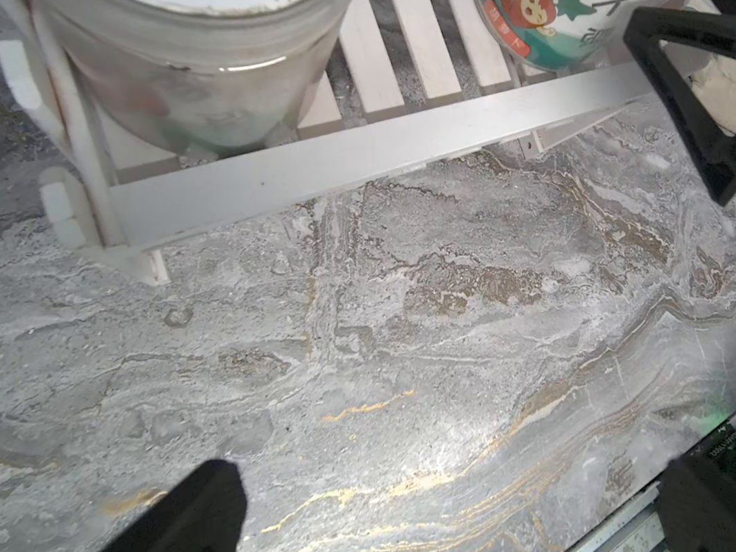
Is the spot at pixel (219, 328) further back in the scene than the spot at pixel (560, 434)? No
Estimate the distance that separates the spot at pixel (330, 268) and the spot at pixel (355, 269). Somewhere around 0.017 meters.
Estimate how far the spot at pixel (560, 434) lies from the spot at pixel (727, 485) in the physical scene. About 0.303 meters apart.
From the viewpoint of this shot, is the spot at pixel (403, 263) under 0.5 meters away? Yes
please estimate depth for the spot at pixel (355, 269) I'd say 0.327 meters.
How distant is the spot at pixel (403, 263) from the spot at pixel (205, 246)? 0.127 meters or so.
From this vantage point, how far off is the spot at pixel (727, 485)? The camera is 0.078 meters from the spot at pixel (727, 485).
